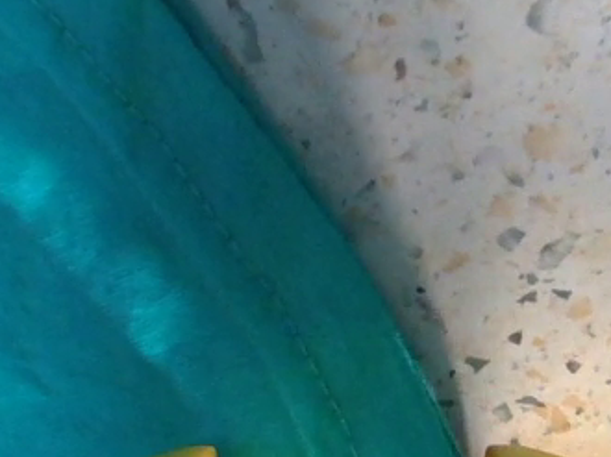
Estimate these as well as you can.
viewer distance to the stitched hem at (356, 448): 0.089 m
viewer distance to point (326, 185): 0.084 m
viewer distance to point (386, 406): 0.087 m
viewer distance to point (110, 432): 0.098 m
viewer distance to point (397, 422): 0.087 m
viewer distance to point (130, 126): 0.084 m
